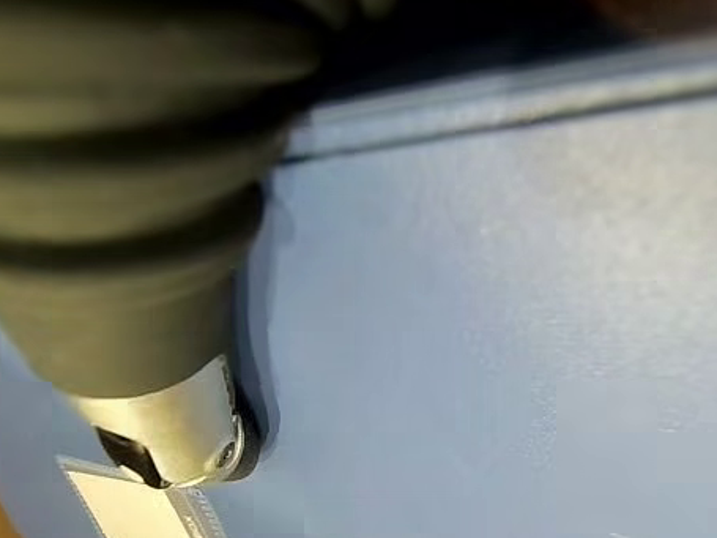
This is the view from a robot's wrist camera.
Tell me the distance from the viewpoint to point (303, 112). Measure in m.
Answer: The camera is 0.067 m from point (303, 112).
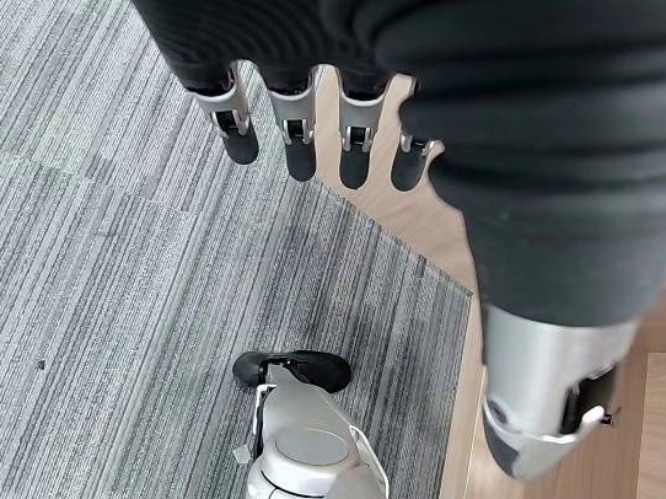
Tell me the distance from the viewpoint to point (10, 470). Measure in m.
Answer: The camera is 0.456 m from point (10, 470).
